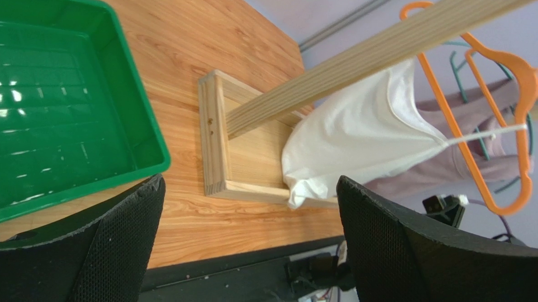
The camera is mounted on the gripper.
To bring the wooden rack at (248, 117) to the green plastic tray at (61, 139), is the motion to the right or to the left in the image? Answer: Left
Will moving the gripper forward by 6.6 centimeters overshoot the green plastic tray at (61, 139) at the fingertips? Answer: No
